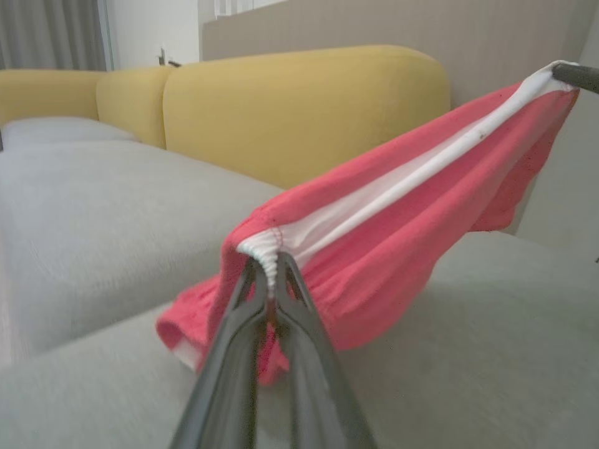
Give me the direct distance from the grey sofa seat at pixel (x=525, y=362) to the spot at (x=576, y=331). -> Around 95 mm.
In this picture, how far from the camera is the grey sofa seat at pixel (x=525, y=362)? -> The grey sofa seat at pixel (x=525, y=362) sits about 245 mm away.
Estimate how far from the lens the spot at (x=50, y=416) is. -> The spot at (x=50, y=416) sits about 161 mm away.
